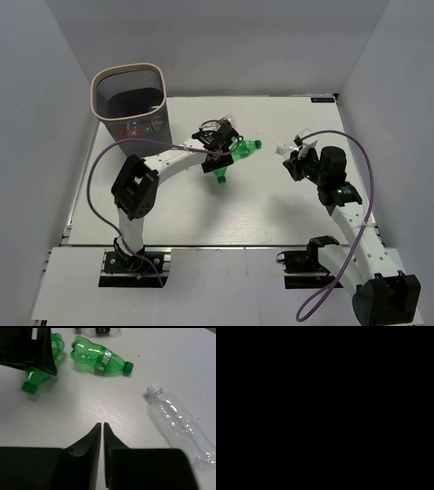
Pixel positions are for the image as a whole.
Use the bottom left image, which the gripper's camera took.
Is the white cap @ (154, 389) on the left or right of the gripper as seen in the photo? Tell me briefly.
Horizontally, the white cap @ (154, 389) is offset from the gripper to the right.
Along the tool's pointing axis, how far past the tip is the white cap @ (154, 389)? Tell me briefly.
To be level with the white cap @ (154, 389), the gripper must still advance 0.15 m.
